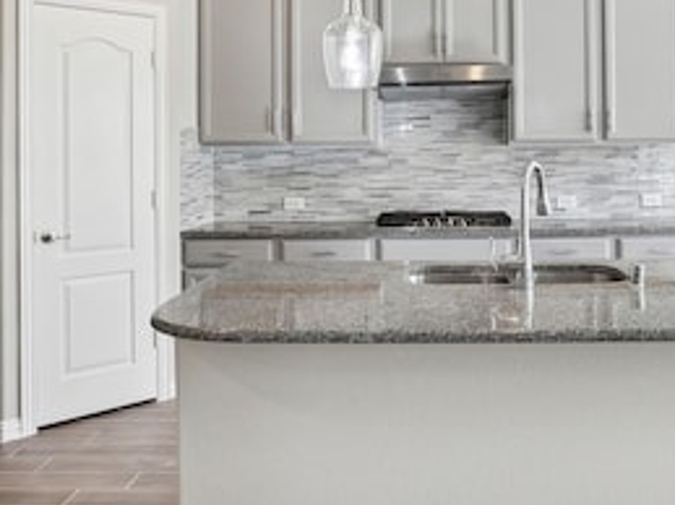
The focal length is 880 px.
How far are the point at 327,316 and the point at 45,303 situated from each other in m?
2.34

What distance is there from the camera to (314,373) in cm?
238

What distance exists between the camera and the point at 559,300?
2.30m

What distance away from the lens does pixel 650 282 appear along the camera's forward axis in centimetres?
257

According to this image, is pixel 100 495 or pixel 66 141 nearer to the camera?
pixel 100 495

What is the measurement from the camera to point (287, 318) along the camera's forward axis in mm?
2149

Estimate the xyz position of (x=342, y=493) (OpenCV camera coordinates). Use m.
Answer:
(0.02, 0.62, 2.42)

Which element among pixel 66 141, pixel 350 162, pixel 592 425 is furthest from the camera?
pixel 350 162

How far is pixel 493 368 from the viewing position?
7.66ft

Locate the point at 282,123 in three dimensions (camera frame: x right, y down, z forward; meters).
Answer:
(-0.29, -0.71, 4.81)

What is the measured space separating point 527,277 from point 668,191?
2.68 metres

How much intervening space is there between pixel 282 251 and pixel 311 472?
2302 mm

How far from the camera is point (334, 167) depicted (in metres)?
5.13

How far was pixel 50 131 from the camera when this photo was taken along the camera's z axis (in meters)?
4.06

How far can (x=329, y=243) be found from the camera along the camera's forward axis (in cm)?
459

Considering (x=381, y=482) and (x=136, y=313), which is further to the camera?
(x=136, y=313)

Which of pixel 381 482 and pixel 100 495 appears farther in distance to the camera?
pixel 100 495

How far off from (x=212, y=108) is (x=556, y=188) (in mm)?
1997

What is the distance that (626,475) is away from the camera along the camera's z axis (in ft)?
7.67

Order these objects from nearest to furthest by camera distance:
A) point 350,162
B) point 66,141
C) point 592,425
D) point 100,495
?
point 592,425 → point 100,495 → point 66,141 → point 350,162

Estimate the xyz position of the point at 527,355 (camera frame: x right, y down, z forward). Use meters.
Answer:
(0.50, 0.26, 2.33)

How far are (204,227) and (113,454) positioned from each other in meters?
1.43

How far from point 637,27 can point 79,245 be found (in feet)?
10.0
